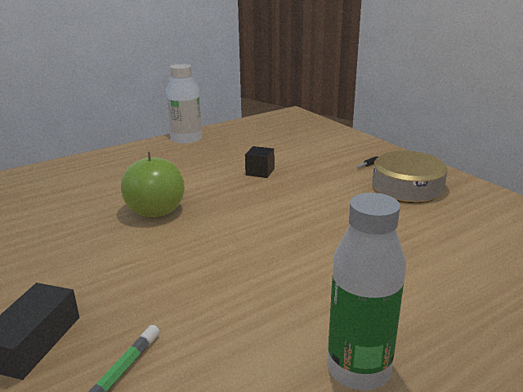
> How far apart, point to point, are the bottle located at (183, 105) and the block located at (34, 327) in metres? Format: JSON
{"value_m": 0.448}
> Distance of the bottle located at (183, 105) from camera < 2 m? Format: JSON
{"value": true}
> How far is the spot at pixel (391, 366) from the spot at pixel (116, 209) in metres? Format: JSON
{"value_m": 0.364}
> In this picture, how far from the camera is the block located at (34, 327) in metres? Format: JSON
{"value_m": 0.375}
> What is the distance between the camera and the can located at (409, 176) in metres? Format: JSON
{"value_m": 0.586}
